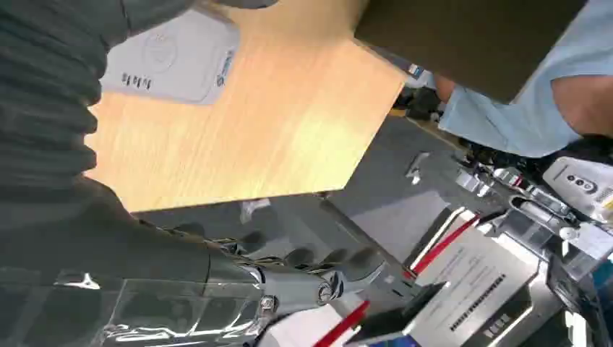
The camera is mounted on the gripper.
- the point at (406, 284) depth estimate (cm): 134.6
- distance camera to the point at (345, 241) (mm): 1528
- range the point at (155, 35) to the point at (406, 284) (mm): 1357
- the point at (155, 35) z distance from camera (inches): 10.0
